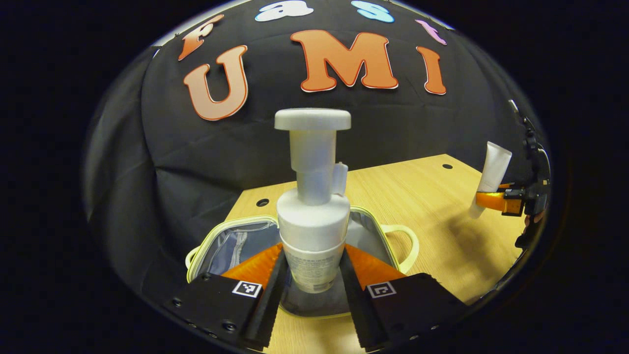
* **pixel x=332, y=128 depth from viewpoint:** 7.0 cm
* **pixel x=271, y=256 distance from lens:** 11.3 cm
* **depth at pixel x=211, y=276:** 6.2 cm
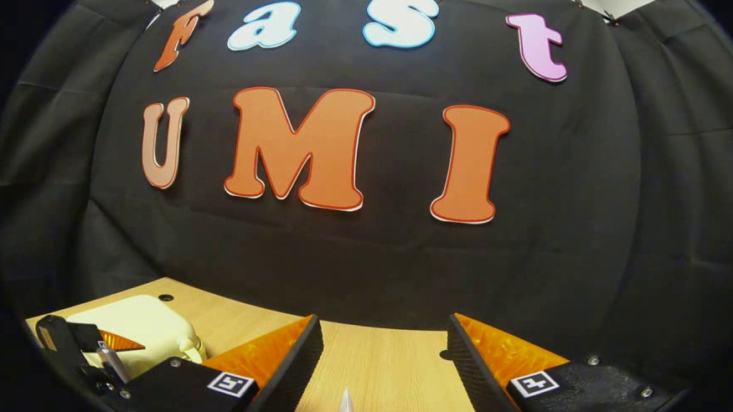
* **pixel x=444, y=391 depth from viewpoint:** 39.5 cm
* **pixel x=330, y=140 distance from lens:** 53.9 cm
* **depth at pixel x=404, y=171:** 54.3 cm
